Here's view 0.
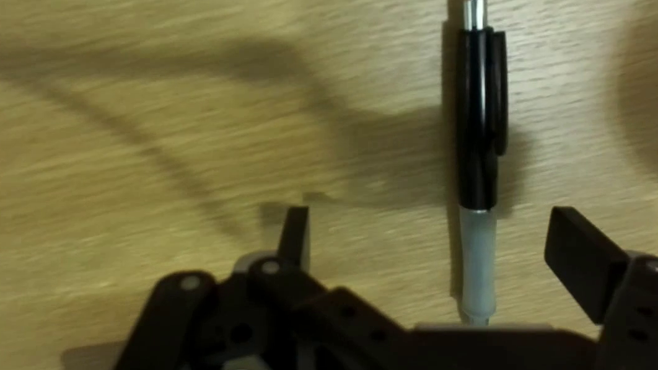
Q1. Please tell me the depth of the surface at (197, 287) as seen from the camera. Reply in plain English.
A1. Maybe 10.7 centimetres.

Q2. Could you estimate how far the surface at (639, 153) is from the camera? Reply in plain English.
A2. I'd say 17.0 centimetres.

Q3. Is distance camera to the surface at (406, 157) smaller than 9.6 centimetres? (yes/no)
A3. no

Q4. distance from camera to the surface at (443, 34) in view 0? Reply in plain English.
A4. Approximately 14.8 centimetres.

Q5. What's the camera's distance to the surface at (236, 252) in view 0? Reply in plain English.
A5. The depth is 18.0 centimetres.

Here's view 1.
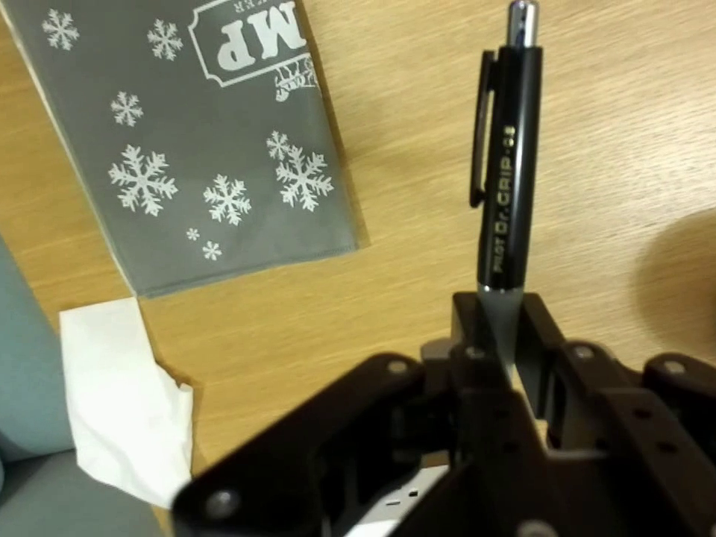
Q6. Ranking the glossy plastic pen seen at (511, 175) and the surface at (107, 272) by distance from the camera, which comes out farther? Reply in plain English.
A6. That would be the surface at (107, 272).

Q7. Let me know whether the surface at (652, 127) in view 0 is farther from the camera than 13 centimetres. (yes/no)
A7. yes

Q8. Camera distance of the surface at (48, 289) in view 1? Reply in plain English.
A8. About 40.2 centimetres.

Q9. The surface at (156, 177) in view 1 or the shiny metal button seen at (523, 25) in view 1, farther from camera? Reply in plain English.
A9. The surface at (156, 177) in view 1, it's more distant.

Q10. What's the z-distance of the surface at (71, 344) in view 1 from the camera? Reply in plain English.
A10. It's 40.4 centimetres away.

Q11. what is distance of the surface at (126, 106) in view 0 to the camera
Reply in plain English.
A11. It's 15.4 centimetres away.

